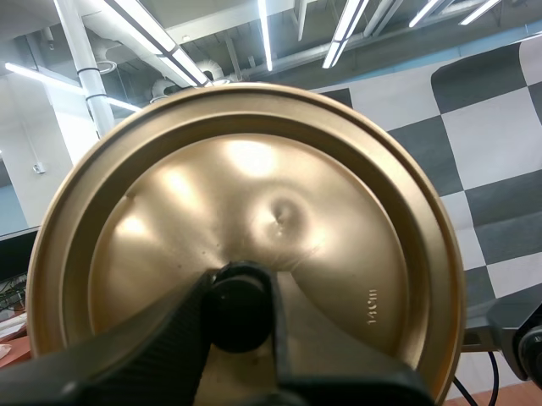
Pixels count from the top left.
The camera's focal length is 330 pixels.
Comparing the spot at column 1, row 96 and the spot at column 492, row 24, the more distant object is the spot at column 492, row 24.
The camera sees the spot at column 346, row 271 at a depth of 0.14 metres.
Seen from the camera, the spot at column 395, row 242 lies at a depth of 0.15 metres.
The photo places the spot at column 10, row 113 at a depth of 3.89 metres.
